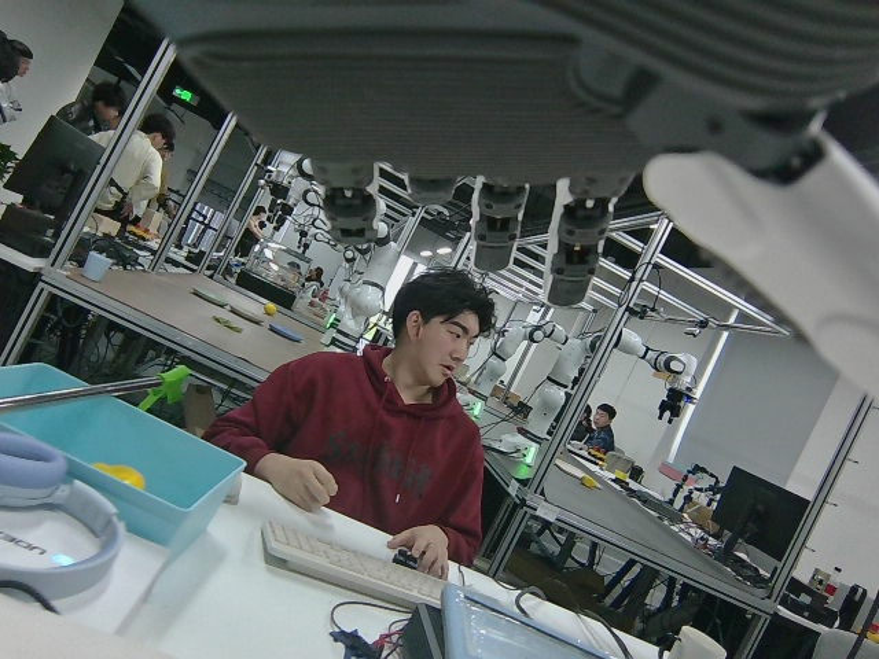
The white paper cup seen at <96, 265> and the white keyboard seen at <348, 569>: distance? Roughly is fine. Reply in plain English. distance from the white paper cup seen at <96, 265> to the white keyboard seen at <348, 569> is roughly 173 cm
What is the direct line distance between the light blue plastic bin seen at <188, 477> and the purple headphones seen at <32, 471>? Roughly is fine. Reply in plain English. Going straight from the light blue plastic bin seen at <188, 477> to the purple headphones seen at <32, 471> covers 29 cm.
